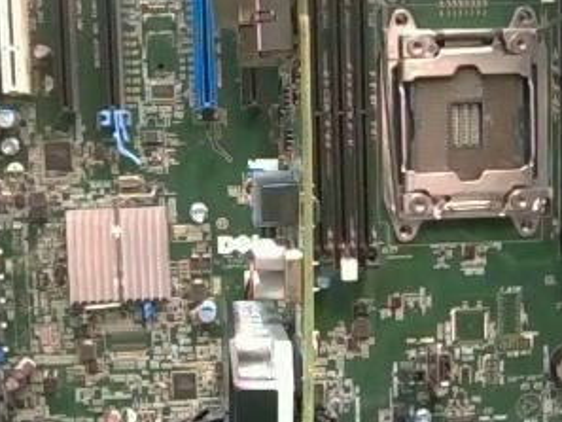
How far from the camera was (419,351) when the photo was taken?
0.348 metres

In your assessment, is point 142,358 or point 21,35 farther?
point 142,358

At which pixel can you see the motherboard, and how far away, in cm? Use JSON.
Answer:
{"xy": [479, 326], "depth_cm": 35.0}

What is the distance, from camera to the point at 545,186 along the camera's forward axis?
34.5 centimetres

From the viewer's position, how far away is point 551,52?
0.343 metres

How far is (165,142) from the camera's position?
1.081ft

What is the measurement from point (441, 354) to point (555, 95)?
128 mm

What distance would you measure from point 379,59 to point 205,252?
115mm

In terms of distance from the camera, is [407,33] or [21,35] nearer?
[21,35]

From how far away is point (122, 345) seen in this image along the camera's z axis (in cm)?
33.4

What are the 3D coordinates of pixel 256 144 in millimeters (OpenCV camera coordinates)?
(-11, -30, 333)

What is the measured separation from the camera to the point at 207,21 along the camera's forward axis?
32.4 cm

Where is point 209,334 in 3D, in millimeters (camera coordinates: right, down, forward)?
(-33, 56, 338)

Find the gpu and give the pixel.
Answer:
(265, 398)

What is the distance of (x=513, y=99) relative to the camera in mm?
341

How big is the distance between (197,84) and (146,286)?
0.302 ft

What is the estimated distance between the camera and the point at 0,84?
31.6 cm

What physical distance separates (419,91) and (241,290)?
11.9 centimetres
